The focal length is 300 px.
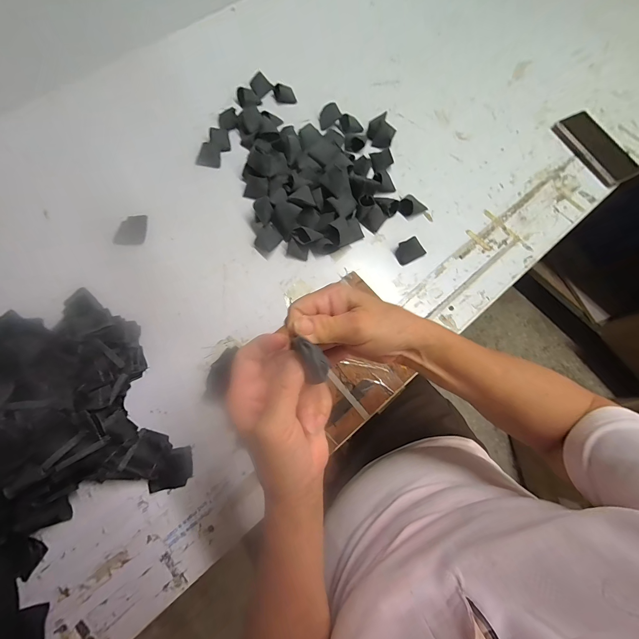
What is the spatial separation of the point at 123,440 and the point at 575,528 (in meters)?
0.46

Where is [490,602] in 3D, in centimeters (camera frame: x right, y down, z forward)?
(11.1, 18.3, 19.2)

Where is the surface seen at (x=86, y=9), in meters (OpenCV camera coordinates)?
(-0.481, -0.641, 0.620)

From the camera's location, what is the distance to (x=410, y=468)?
1.229ft

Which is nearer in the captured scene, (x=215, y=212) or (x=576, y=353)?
(x=215, y=212)

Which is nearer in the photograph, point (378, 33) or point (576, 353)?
point (378, 33)

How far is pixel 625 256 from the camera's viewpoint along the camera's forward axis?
3.187 ft

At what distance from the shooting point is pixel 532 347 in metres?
1.20

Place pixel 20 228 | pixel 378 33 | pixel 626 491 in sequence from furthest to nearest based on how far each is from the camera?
pixel 378 33 > pixel 20 228 > pixel 626 491

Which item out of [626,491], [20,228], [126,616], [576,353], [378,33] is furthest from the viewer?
[576,353]

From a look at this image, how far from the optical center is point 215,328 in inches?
17.92

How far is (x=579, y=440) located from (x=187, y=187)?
631mm

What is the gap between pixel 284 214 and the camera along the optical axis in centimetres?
48.0

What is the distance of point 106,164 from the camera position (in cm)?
59.4

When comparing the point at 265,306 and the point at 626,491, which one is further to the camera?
the point at 265,306

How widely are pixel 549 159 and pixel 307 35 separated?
583 mm

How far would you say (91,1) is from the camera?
61.8 cm

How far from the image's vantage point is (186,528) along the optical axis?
37.9 cm

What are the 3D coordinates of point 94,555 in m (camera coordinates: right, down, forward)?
(-0.274, 0.288, 0.367)

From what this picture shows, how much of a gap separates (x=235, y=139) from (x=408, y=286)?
16.74 inches

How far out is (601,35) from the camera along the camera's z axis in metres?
0.63

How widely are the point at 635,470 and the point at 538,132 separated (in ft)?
2.08
